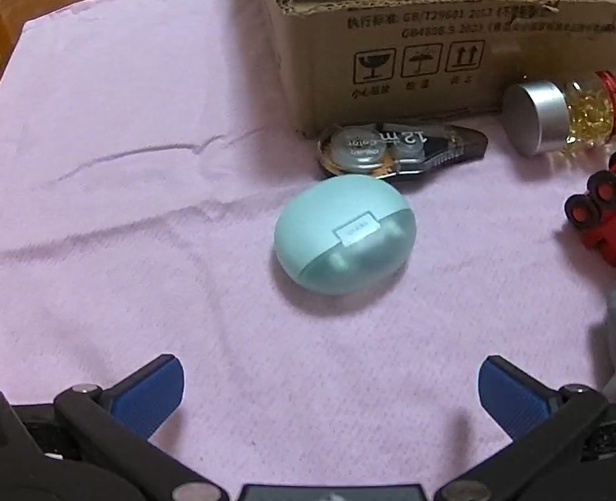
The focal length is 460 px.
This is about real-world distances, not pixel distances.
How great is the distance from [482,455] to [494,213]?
0.111 m

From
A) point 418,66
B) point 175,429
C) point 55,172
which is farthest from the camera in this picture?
point 55,172

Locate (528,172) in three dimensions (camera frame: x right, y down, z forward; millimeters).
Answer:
(114, -41, 217)

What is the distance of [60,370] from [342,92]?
17.6cm

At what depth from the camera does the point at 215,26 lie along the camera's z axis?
0.292 m

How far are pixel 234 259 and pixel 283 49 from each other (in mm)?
96

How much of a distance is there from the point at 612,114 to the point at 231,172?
199 mm

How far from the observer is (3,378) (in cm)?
16.5

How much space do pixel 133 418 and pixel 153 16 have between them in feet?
1.006

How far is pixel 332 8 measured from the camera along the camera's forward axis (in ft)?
0.546

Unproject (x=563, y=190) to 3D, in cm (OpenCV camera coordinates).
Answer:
(13.2, -3.1, 21.1)

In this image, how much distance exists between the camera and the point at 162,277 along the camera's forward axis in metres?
0.190

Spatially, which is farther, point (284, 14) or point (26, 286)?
point (26, 286)

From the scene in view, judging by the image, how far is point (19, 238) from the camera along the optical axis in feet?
0.666

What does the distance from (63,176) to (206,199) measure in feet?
0.292

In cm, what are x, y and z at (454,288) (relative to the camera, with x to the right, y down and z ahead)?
(6.1, 1.6, 18.4)

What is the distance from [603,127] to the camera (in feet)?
0.646

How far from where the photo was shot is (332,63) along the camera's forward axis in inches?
7.46

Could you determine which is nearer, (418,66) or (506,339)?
(506,339)

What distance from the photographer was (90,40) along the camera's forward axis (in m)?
0.296

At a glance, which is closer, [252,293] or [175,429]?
[175,429]

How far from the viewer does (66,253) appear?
0.197 meters

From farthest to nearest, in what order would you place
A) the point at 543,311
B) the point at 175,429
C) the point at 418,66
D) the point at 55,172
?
the point at 55,172, the point at 418,66, the point at 543,311, the point at 175,429
